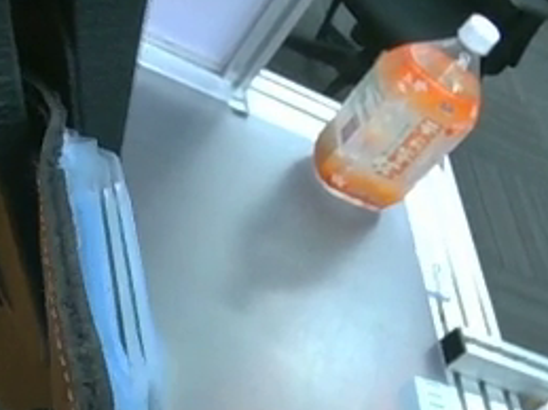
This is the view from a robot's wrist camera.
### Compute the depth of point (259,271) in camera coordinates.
79.4 cm.

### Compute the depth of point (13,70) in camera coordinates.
14.4 cm.

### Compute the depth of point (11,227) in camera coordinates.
15.7 cm.

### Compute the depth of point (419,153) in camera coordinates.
89.7 cm.

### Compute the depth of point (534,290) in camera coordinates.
283.6 cm.

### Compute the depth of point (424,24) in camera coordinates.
242.9 cm.

